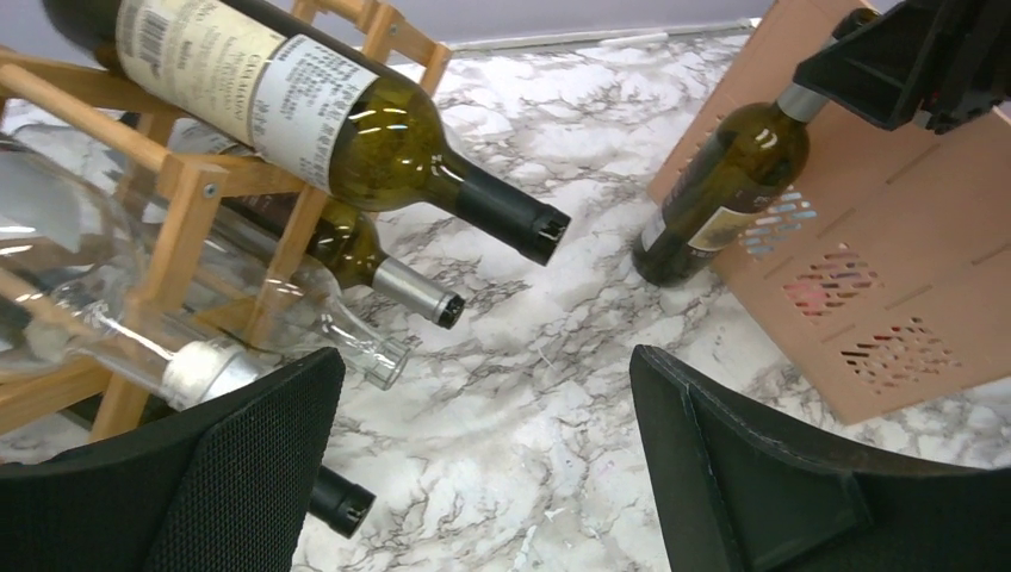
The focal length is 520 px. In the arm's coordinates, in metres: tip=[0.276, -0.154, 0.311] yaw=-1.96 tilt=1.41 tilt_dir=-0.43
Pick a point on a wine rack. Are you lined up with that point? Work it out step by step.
Wine rack: pixel (39, 84)
Spot straight below the gripper: (416, 507)
Offset right in the image ~ -0.200 m
Offset up in the image ~ 0.147 m
Image right, in the arm's axes = (cos(yaw), sin(yaw)) = (cos(-1.96), sin(-1.96)) = (-0.379, -0.925)
Image up, in the arm's axes = (-sin(yaw), cos(yaw)) = (0.925, -0.379)
Move = offset right * image right + offset up * image up = -0.200 * (-0.379, -0.925) + 0.147 * (0.925, -0.379) = (0.212, 0.129) m
Goal = tip + move = (0.276, -0.154) + (0.212, 0.129) = (0.488, -0.025) m
Length of the move = sqrt(0.212**2 + 0.129**2) = 0.248 m
Lined up (within 0.02 m)? 0.248 >= 0.02, so no
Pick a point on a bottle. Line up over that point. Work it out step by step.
Bottle: pixel (335, 118)
Spot straight below the gripper: (416, 507)
Offset right in the image ~ -0.064 m
Offset up in the image ~ 0.134 m
Image right, in the arm's axes = (cos(yaw), sin(yaw)) = (cos(-1.96), sin(-1.96)) = (-0.379, -0.925)
Image up, in the arm's axes = (-sin(yaw), cos(yaw)) = (0.925, -0.379)
Move = offset right * image right + offset up * image up = -0.064 * (-0.379, -0.925) + 0.134 * (0.925, -0.379) = (0.148, 0.008) m
Goal = tip + move = (0.276, -0.154) + (0.148, 0.008) = (0.424, -0.146) m
Length of the move = sqrt(0.148**2 + 0.008**2) = 0.148 m
Lined up before the move (within 0.02 m)? 0.148 >= 0.02, so no
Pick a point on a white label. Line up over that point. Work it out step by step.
White label: pixel (314, 82)
Spot straight below the gripper: (416, 507)
Offset right in the image ~ -0.076 m
Offset up in the image ~ 0.148 m
Image right, in the arm's axes = (cos(yaw), sin(yaw)) = (cos(-1.96), sin(-1.96)) = (-0.379, -0.925)
Image up, in the arm's axes = (-sin(yaw), cos(yaw)) = (0.925, -0.379)
Move = offset right * image right + offset up * image up = -0.076 * (-0.379, -0.925) + 0.148 * (0.925, -0.379) = (0.166, 0.014) m
Goal = tip + move = (0.276, -0.154) + (0.166, 0.014) = (0.442, -0.140) m
Length of the move = sqrt(0.166**2 + 0.014**2) = 0.167 m
Lined up before the move (within 0.02 m)? 0.167 >= 0.02, so no
